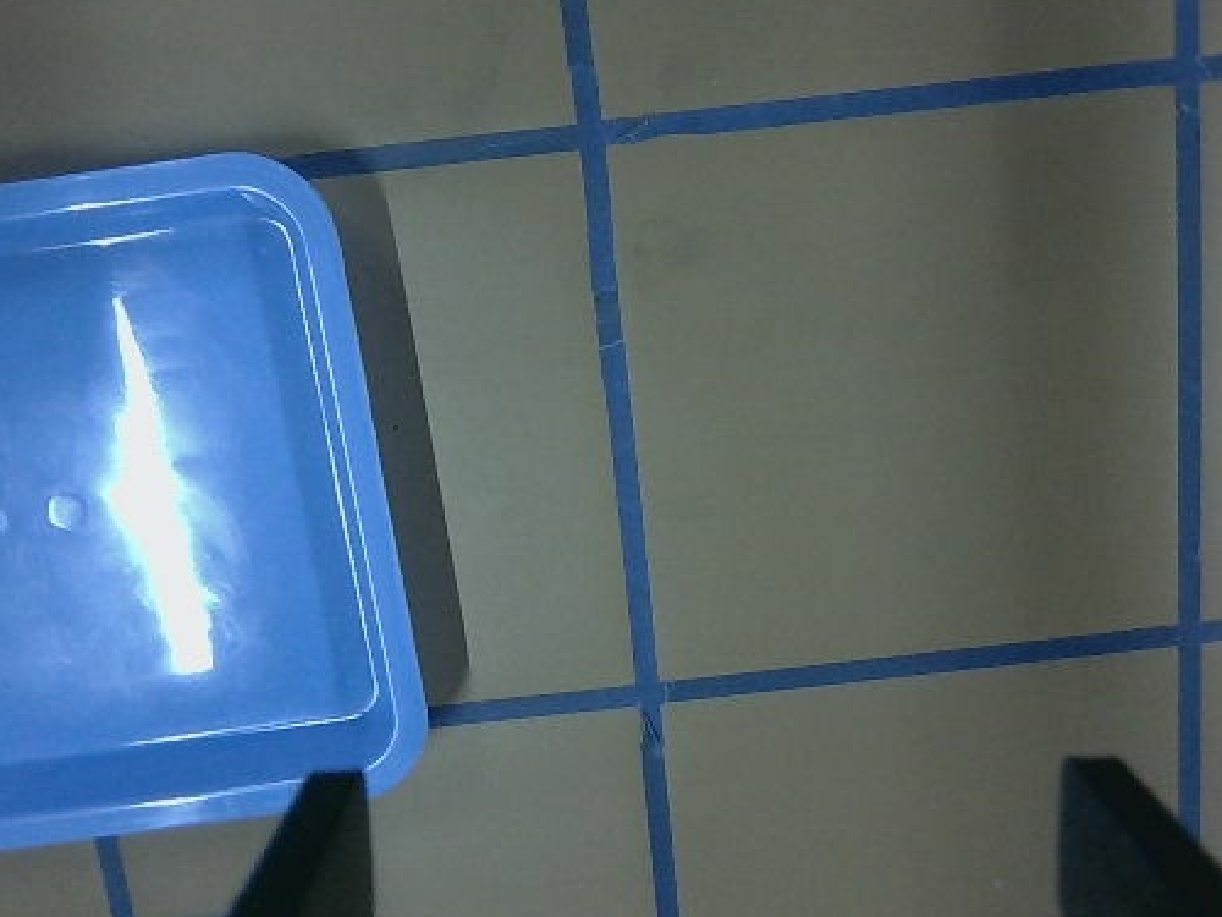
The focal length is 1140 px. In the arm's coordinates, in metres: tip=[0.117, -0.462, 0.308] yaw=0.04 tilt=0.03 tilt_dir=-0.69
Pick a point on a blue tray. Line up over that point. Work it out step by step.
Blue tray: at (120, 600)
Where the gripper would land: (639, 421)
Offset right in the picture ≈ -0.220 m
Offset up in the picture ≈ -0.071 m
Picture right, in the arm's axes = (cos(yaw), sin(yaw)) = (cos(0.04), sin(0.04)) = (0.999, 0.040)
Picture up, in the arm's axes = (-sin(yaw), cos(yaw)) = (-0.040, 0.999)
Move = offset right × picture right + offset up × picture up = -0.220 × (0.999, 0.040) + (-0.071) × (-0.040, 0.999) = (-0.217, -0.080) m
Target = tip + move = (0.117, -0.462) + (-0.217, -0.080) = (-0.100, -0.542) m
Length of the move = √((-0.217)² + (-0.080)²) = 0.231 m
Lined up already (within 0.02 m)? 0.231 ≥ 0.02, so no
